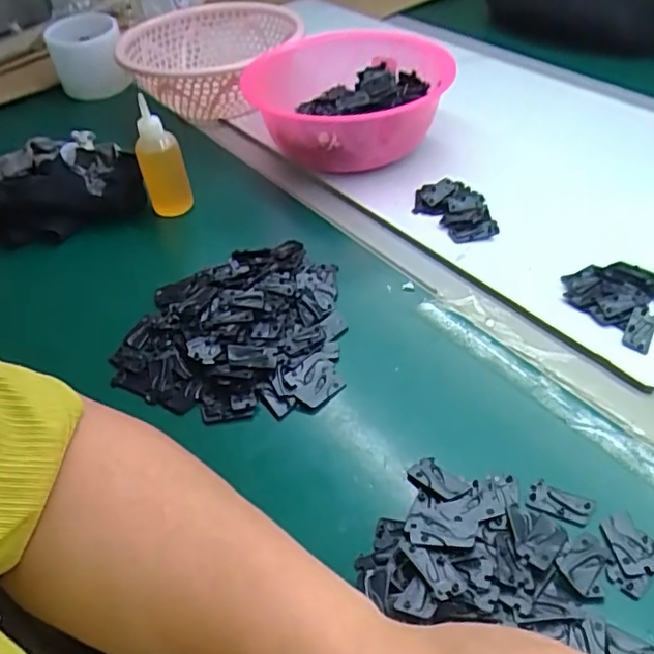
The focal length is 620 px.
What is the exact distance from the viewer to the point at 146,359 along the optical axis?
0.443 meters

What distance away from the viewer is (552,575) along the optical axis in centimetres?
30.8

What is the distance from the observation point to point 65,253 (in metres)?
0.560

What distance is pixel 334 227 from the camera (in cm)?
54.8

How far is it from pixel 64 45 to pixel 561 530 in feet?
2.504

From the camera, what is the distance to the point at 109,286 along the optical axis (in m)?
0.578

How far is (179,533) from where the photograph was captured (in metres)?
0.277

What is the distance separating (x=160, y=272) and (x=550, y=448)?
374mm

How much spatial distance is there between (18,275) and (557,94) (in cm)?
55.7

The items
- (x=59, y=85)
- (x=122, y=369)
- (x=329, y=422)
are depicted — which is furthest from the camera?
(x=59, y=85)

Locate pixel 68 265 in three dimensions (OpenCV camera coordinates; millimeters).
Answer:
(-236, -56, 566)

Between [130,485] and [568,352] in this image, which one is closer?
[130,485]

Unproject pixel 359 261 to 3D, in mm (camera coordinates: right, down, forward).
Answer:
(27, -54, 509)

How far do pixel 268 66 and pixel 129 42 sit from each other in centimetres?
23.0

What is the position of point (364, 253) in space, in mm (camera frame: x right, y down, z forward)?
(32, -62, 518)

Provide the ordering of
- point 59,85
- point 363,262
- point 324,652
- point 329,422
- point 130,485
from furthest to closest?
point 59,85, point 363,262, point 329,422, point 130,485, point 324,652

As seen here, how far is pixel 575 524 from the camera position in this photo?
33.3 cm

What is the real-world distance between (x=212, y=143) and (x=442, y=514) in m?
0.492

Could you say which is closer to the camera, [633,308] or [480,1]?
[633,308]

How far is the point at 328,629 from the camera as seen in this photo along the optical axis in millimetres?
253

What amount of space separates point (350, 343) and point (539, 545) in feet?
0.603

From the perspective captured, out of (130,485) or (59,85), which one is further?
(59,85)

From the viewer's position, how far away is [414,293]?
46.9 cm
